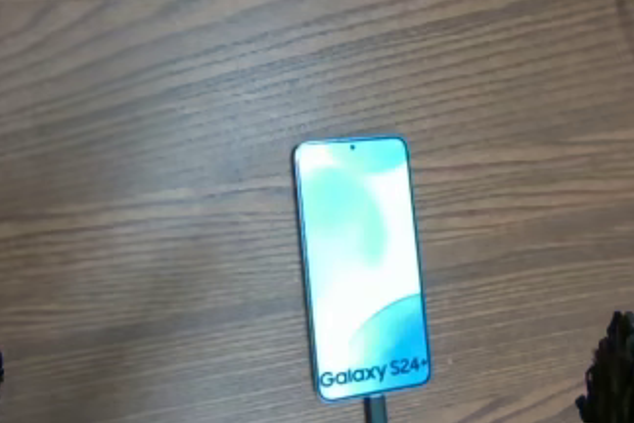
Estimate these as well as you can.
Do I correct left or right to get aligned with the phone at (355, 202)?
That's right.

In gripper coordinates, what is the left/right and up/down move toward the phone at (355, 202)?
Move the gripper 3.3 cm to the right and 14.1 cm down.

